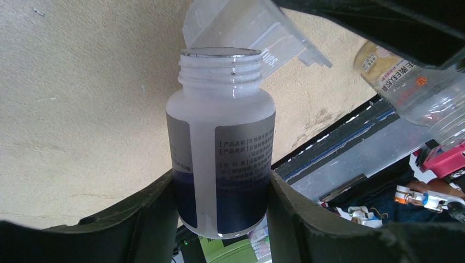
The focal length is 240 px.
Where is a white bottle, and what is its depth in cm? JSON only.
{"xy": [220, 110], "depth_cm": 9.0}
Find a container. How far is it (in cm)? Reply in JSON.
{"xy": [423, 91], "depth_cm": 16.7}
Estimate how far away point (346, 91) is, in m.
0.25
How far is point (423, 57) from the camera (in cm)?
9.1
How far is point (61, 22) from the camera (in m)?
0.10
